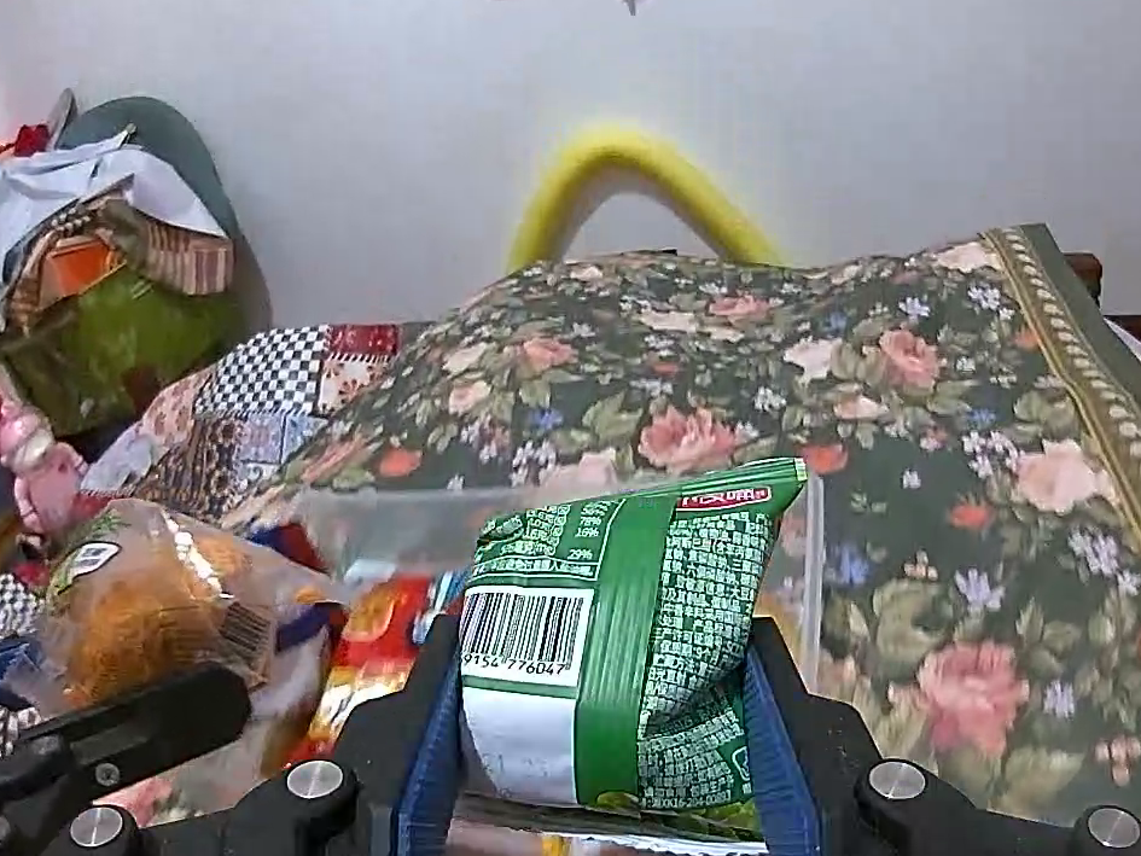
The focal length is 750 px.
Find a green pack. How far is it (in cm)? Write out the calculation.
Location: (633, 638)
Edges: (461, 609), (748, 646)
Size in the image = √((748 − 461)² + (646 − 609)²) = 289 px
Real size ≈ 4.2 cm
Distance from the camera = focal length × real size / size in the image = 750 × 4.2 / 289 = 10.9 cm
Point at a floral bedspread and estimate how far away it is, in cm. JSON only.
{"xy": [1019, 529], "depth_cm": 31.4}
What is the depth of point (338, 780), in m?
0.073
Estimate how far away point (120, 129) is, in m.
1.356
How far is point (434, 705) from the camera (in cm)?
9.2
